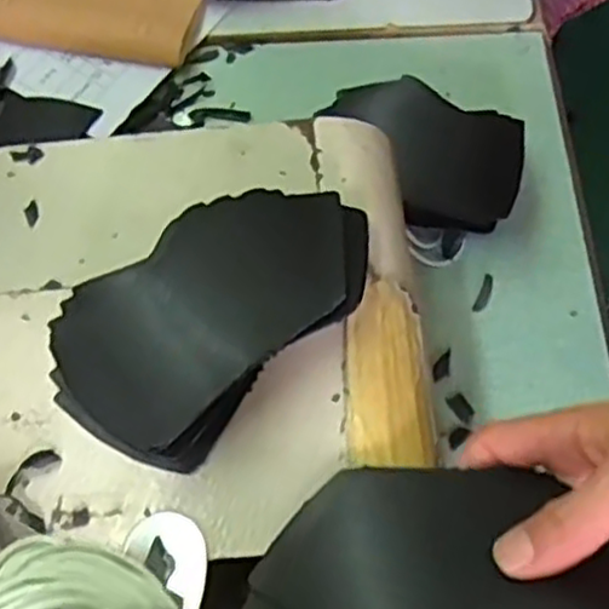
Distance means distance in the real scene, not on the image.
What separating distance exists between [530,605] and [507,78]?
43.8 centimetres

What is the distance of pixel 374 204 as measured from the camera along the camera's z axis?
0.41 metres

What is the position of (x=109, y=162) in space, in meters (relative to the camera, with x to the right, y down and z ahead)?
(-0.105, -0.076, 0.433)

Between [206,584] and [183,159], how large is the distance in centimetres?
21.2

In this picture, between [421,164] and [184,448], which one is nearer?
[184,448]

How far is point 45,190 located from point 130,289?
0.325ft

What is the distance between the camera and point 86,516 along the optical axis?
0.36m

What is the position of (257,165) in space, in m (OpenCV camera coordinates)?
(-0.025, -0.074, 0.423)

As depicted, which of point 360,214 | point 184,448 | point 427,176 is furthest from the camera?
point 427,176

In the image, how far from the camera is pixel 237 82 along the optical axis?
2.107ft

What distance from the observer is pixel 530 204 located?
0.58 meters

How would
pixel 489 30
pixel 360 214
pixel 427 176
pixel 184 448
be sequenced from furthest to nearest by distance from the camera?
pixel 489 30 → pixel 427 176 → pixel 360 214 → pixel 184 448

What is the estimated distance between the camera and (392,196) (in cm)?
42.6

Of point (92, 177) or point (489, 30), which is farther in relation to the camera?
point (489, 30)

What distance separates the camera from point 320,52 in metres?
0.65

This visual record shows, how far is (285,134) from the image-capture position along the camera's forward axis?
0.43 m

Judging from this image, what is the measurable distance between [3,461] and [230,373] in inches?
4.50

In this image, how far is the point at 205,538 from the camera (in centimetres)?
35.0

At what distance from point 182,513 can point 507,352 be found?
0.867 feet

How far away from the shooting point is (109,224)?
16.44 inches

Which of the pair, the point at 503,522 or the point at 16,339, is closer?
the point at 503,522

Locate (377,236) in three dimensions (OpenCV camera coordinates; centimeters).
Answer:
(3.6, -3.4, 40.5)

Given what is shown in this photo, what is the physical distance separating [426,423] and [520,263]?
0.21 meters
